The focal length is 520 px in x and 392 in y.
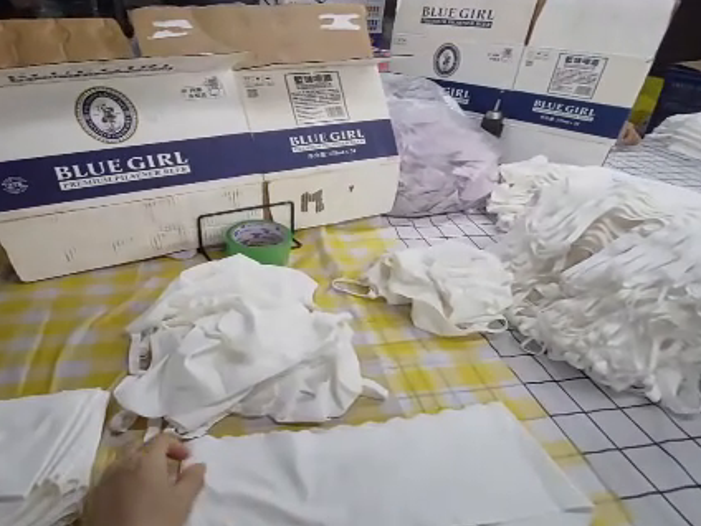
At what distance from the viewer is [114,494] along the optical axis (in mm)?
357

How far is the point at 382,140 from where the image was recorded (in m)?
0.86

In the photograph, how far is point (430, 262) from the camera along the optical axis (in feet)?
2.14

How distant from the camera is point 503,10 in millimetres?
1071

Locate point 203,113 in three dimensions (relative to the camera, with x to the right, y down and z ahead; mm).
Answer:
(-209, -284, 701)

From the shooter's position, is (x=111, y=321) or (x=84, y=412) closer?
(x=84, y=412)

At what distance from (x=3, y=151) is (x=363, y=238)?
0.53m

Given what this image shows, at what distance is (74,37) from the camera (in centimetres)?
63.2

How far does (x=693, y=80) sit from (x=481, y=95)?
1.74 meters

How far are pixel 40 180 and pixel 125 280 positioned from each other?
209mm

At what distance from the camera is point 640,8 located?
0.92 metres

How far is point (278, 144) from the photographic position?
0.77m

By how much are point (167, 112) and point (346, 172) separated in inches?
11.87

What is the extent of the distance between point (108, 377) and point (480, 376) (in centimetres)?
39.0

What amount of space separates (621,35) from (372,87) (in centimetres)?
51.6

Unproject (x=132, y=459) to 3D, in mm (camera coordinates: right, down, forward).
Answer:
(-155, 184, 379)

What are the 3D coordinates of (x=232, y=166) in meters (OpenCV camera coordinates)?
(-0.173, -0.189, 0.737)

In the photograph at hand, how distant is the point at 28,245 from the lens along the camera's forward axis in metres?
0.66

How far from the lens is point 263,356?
1.688 ft
